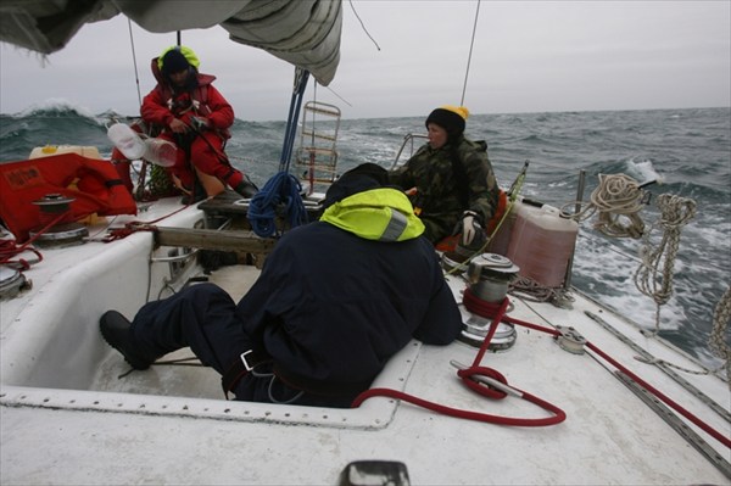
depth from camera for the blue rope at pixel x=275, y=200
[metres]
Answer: 2.369 metres.
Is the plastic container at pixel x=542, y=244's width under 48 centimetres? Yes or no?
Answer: Yes.
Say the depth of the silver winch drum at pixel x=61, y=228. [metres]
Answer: 2.079 metres.
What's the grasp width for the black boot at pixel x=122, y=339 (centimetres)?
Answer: 9.2 centimetres.
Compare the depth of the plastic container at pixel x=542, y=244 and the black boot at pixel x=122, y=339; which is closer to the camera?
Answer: The black boot.
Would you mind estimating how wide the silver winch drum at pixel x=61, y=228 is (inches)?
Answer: 9.2 inches.
